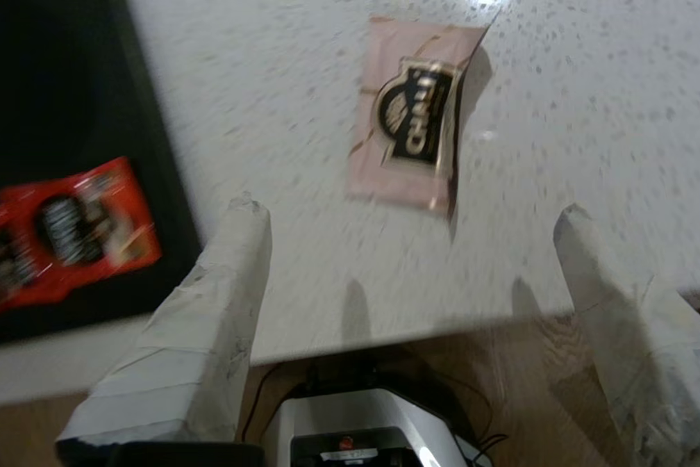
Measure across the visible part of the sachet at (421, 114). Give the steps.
Real size ~ 5.2 cm
Edges: (358, 103), (459, 122)
Apparent size = sqrt((459 - 358)**2 + (122 - 103)**2) = 103 px
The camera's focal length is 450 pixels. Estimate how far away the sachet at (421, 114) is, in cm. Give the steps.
Distance = focal length * real size / apparent size = 450 * 5.2 / 103 = 22.7 cm
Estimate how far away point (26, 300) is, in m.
0.294
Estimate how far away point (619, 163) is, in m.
0.204
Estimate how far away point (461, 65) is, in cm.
21.0
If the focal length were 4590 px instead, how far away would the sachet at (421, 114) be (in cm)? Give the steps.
Distance = focal length * real size / apparent size = 4590 * 5.2 / 103 = 231.7 cm
